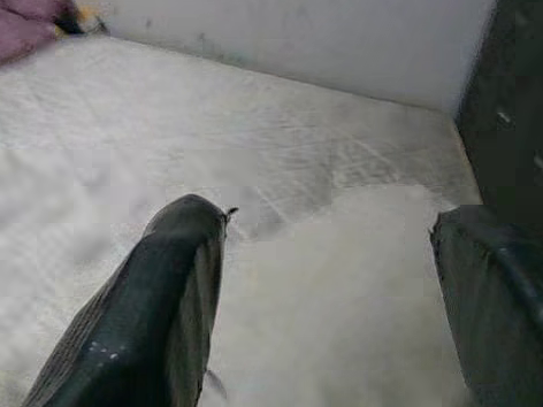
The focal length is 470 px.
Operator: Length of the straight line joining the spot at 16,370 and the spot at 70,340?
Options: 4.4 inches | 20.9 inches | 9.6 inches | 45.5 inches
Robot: 20.9 inches
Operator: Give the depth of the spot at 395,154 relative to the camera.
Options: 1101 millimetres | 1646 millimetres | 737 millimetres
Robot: 1101 millimetres
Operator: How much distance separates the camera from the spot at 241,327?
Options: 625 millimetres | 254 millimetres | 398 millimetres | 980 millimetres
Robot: 398 millimetres
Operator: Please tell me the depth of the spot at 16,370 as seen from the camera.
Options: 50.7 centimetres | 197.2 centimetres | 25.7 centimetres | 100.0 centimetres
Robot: 50.7 centimetres
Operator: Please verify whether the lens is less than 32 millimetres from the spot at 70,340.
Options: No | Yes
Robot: No
